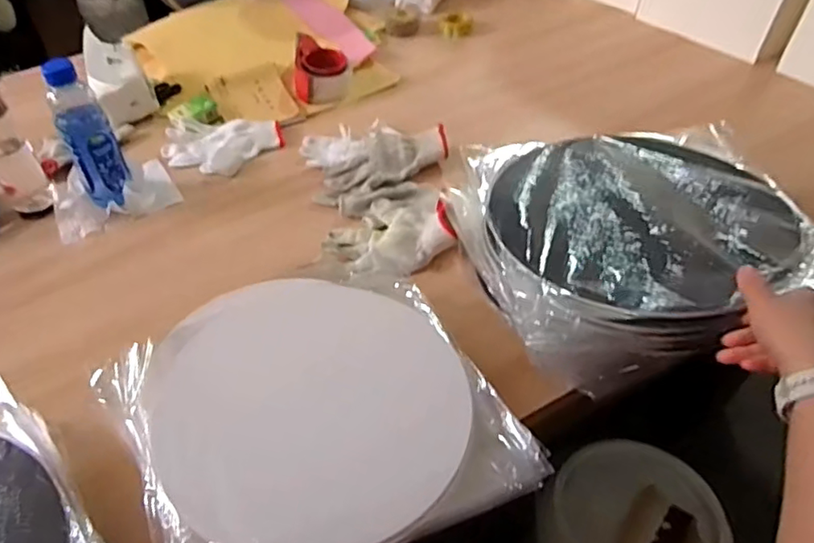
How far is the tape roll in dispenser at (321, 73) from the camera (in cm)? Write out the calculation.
Edge pixels: (309, 35), (310, 105)
Physical span ≈ 12.5 cm
Span in pixels = √((310 − 309)² + (105 − 35)²) = 70 px
Focal length ≈ 570 px
Depth = focal length × physical span ÷ span in pixels = 570 × 12.5 ÷ 70 = 101.8 cm
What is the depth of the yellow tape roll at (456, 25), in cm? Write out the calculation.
Edge pixels: (438, 25), (473, 25)
Physical span ≈ 7.1 cm
Span in pixels = 473 − 438 = 35 px
Depth = focal length × physical span ÷ span in pixels = 570 × 7.1 ÷ 35 = 115.6 cm
